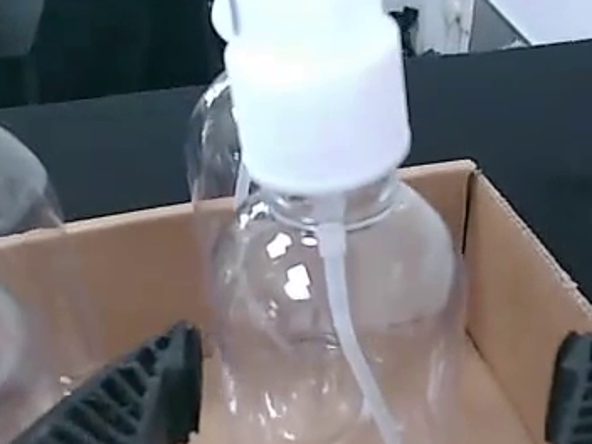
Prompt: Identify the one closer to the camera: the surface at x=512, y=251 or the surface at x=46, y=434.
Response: The surface at x=46, y=434

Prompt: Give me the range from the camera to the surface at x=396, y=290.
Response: 4.8 inches

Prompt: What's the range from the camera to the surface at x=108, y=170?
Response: 12.0 inches

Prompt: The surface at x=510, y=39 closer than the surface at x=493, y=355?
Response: No

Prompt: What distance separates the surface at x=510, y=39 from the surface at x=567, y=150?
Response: 43.8 inches

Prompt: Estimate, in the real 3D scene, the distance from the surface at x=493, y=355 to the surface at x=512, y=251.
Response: 1.3 inches

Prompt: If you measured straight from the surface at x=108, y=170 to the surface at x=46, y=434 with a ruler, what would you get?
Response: 8.5 inches

